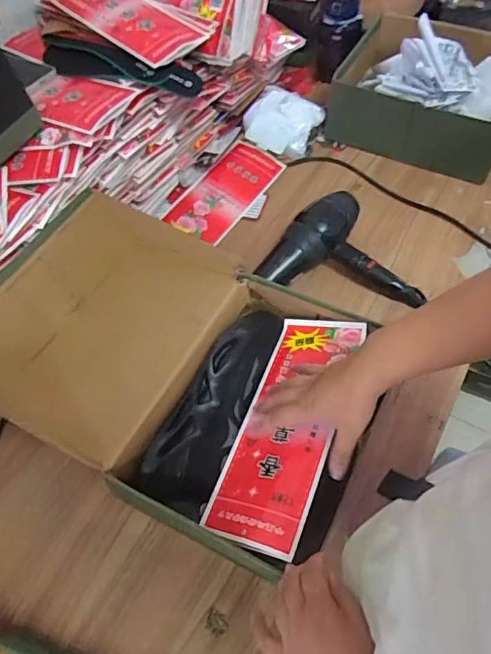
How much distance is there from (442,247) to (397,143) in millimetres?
237

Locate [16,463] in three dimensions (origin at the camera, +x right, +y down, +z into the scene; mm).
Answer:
(-332, 198, 703)

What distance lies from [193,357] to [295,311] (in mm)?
164

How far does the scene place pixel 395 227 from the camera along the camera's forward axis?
867 mm

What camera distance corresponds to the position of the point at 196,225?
882 millimetres

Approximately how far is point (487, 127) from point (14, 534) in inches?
37.22

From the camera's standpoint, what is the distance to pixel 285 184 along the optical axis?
0.938m

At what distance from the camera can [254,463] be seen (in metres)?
0.563

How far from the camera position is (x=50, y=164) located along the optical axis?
2.256ft

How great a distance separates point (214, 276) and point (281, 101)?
0.462m

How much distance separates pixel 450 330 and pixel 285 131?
64.4 cm

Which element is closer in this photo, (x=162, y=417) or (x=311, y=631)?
(x=311, y=631)

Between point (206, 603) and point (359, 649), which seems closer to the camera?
point (359, 649)

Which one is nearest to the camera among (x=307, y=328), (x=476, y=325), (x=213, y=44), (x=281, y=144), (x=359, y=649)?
(x=359, y=649)

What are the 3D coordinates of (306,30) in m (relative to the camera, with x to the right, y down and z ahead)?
(0.132, -0.649, 1.059)

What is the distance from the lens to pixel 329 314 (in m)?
0.645

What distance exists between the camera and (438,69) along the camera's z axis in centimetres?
80.6

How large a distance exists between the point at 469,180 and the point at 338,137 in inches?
10.39

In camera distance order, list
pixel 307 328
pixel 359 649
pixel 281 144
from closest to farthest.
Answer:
pixel 359 649 < pixel 307 328 < pixel 281 144

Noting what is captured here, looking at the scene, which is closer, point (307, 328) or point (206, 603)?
point (206, 603)

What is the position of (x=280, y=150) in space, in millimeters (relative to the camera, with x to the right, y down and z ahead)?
(69, -348, 955)

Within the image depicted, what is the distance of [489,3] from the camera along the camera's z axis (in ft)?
4.530

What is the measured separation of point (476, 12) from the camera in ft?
4.512
